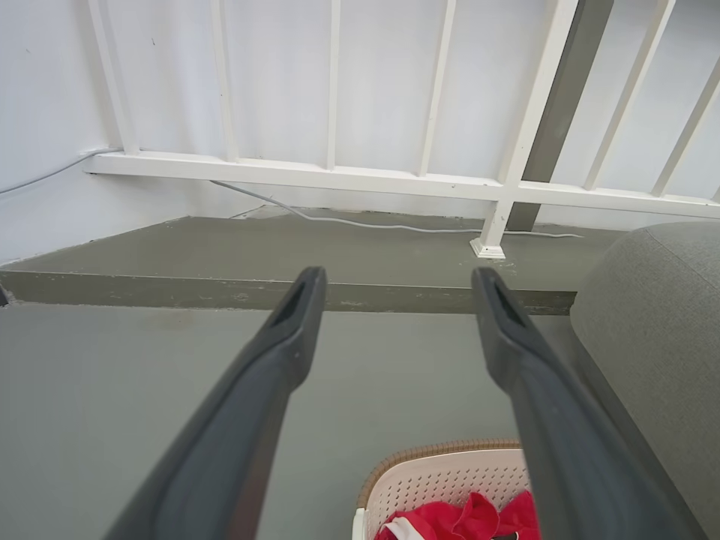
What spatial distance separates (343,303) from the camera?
30.82 inches

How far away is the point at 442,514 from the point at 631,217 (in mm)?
1074

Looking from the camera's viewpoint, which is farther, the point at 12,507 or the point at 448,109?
the point at 448,109

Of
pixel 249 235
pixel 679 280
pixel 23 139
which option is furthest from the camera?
pixel 249 235

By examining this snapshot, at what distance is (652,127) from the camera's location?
2.943 ft

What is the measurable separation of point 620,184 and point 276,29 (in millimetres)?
1003

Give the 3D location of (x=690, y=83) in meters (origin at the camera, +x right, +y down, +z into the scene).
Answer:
(0.837, -0.474, 0.829)

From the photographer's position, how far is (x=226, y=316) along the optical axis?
764 mm

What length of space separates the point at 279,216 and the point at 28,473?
0.670 meters

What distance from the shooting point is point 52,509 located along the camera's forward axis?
470 mm

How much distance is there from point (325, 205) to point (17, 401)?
741mm

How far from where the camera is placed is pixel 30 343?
2.209 ft

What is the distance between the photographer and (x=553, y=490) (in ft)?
0.194

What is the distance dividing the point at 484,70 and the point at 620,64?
34.4cm

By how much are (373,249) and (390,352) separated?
266 millimetres

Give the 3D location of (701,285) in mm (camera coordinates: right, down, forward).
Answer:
(440, 21, 433)

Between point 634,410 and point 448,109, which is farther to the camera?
point 448,109

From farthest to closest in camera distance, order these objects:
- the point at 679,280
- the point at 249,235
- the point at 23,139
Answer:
the point at 249,235 → the point at 23,139 → the point at 679,280

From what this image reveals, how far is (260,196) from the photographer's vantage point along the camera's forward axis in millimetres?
901

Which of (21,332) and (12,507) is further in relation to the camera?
(21,332)

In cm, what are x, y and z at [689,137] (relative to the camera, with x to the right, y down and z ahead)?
(72.7, -29.2, 73.1)

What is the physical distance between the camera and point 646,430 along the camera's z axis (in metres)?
0.474

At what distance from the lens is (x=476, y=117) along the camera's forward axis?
944 millimetres
